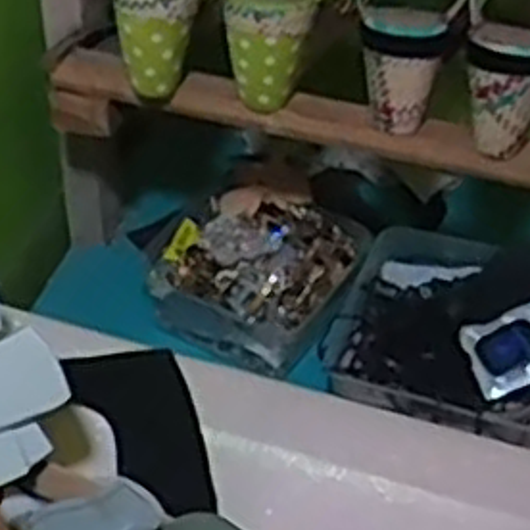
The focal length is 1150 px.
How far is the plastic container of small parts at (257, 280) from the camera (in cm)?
101.3
